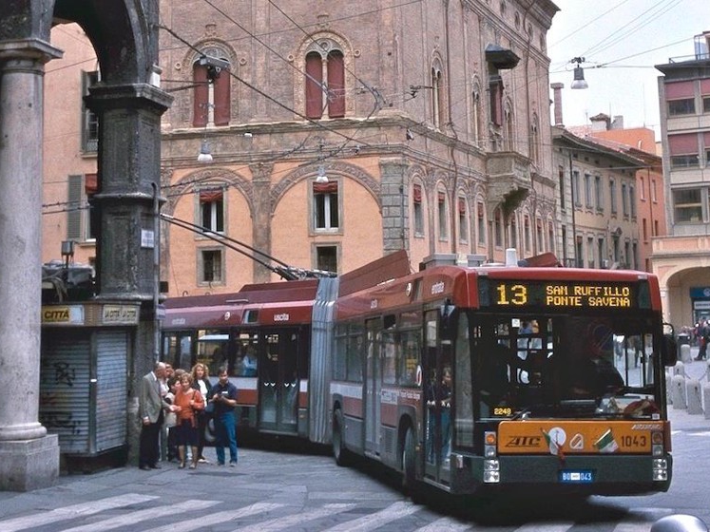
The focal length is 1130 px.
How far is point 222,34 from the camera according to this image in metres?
40.4

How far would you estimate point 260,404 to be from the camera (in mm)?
21938

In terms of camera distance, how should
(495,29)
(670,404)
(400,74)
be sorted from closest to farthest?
1. (670,404)
2. (400,74)
3. (495,29)

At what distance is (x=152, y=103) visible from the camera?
1822cm

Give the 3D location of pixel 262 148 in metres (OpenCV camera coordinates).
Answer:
(-3.22, -4.11, 39.66)

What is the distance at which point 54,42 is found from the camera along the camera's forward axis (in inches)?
1714

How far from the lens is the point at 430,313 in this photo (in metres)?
13.3

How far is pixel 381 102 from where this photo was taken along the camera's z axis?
3803cm

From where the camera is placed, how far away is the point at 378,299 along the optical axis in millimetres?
16265

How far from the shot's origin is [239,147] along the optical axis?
4000 cm

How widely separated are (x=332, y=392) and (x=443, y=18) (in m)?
26.6

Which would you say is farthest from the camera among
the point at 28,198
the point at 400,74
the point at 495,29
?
the point at 495,29

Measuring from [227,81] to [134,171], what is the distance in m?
22.7

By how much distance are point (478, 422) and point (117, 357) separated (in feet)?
22.9

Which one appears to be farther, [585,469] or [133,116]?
[133,116]

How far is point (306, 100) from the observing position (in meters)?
39.4

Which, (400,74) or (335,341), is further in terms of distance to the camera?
(400,74)

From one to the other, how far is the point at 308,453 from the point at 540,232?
3562 cm

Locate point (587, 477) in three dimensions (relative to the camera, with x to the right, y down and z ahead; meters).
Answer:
(2.46, 2.24, 11.99)

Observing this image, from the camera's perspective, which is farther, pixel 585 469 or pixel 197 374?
pixel 197 374

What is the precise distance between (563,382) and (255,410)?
428 inches

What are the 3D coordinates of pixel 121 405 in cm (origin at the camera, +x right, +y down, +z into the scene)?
(-351, 209, 1702)

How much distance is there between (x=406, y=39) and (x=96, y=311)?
2533 centimetres
